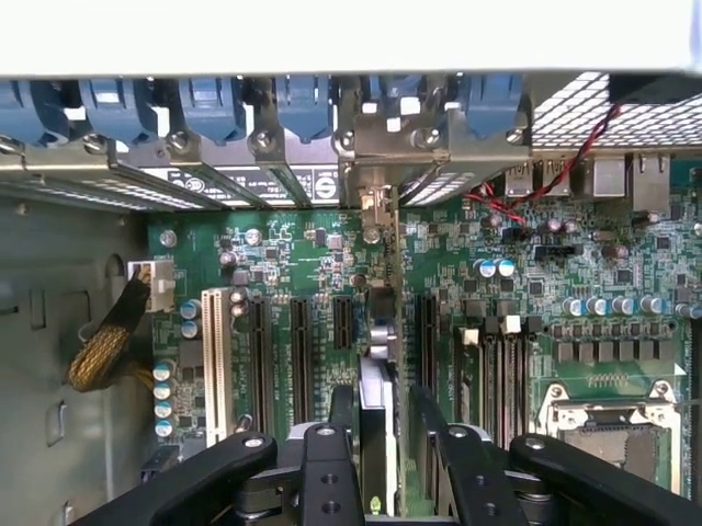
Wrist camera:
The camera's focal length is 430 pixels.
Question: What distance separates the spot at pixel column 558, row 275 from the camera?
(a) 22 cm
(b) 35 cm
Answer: a

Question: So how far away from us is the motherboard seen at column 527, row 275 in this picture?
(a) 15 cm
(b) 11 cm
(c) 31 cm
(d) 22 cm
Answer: d

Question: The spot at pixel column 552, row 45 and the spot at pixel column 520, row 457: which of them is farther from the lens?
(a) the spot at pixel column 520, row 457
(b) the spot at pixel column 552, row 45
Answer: a

